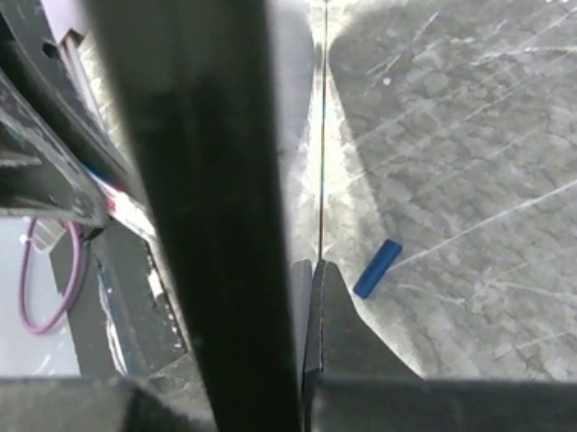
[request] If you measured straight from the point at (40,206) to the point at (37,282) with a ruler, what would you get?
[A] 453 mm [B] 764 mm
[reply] A
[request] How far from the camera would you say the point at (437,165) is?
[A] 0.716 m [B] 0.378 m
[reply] B
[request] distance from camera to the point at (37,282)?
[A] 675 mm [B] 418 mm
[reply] A
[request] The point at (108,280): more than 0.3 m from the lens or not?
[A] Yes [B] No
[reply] A
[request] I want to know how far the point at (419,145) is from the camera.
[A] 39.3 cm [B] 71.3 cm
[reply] A
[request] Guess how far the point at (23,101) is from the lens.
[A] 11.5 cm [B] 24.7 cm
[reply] B
